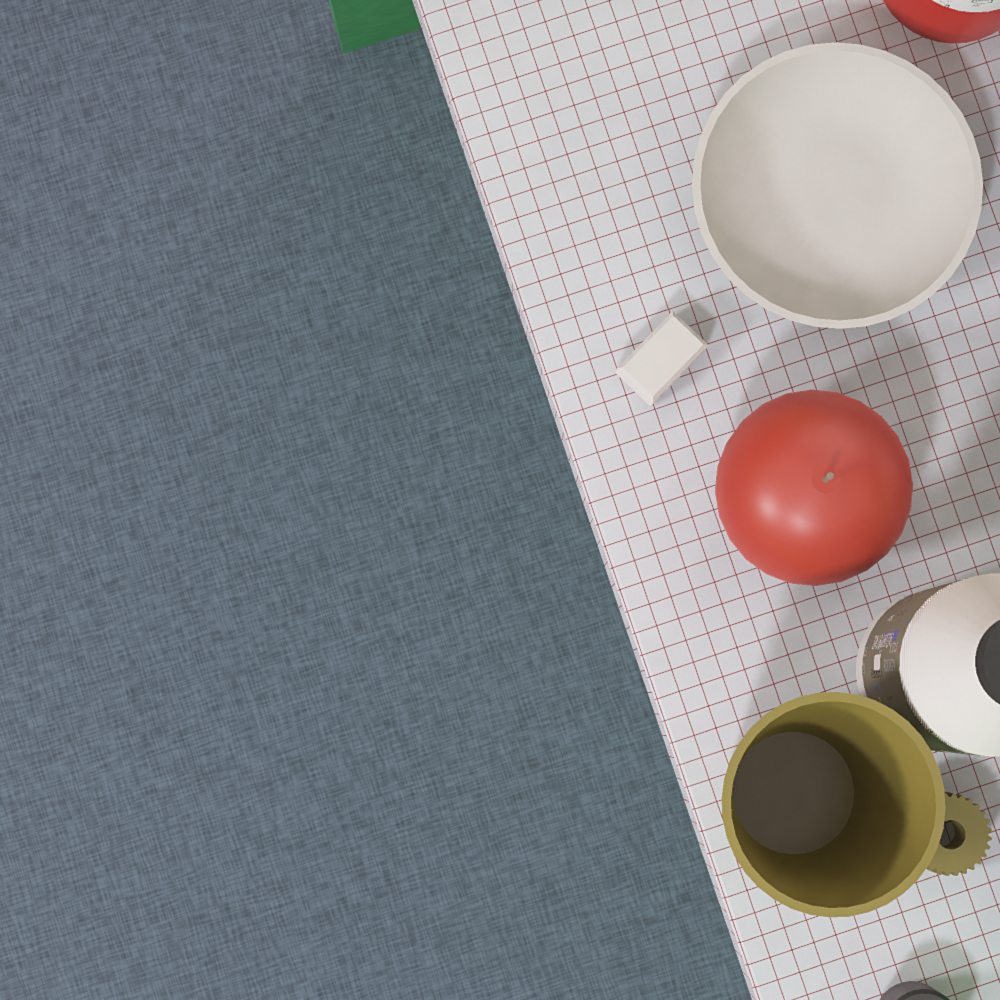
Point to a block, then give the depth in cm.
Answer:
(661, 358), 84.8 cm

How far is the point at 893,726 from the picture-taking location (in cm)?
75.1

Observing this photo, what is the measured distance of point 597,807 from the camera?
1.719 meters

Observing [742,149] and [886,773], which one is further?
[742,149]

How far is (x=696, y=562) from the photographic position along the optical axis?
857 mm

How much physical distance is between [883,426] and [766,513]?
5.3 cm

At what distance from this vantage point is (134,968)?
1.709 metres

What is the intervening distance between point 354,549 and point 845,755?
3.045 feet

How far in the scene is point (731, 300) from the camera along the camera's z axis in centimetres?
86.5

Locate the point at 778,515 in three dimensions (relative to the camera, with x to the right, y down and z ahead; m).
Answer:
(0.096, 0.005, 0.799)

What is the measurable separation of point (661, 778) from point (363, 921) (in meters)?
0.244

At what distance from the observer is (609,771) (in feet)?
5.648

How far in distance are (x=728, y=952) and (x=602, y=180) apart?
37.93 inches

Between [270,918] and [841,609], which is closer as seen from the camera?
[841,609]

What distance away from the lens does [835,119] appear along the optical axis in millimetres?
867

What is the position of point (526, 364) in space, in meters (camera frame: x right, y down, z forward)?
(0.020, -0.102, 1.749)

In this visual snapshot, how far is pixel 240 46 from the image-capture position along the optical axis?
1.771m
